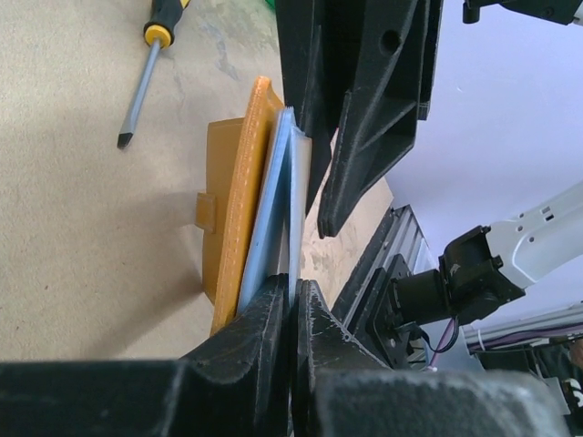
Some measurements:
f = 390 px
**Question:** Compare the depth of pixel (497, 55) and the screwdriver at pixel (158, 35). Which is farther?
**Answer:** pixel (497, 55)

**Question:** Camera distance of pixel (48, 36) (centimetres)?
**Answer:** approx. 22.2 cm

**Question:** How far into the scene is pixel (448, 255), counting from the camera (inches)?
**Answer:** approx. 17.8 in

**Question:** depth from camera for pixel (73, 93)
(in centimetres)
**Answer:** approx. 22.2 cm

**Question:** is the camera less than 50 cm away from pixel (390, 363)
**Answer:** yes

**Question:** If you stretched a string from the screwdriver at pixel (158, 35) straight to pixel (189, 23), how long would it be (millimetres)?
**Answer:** approx. 76 mm

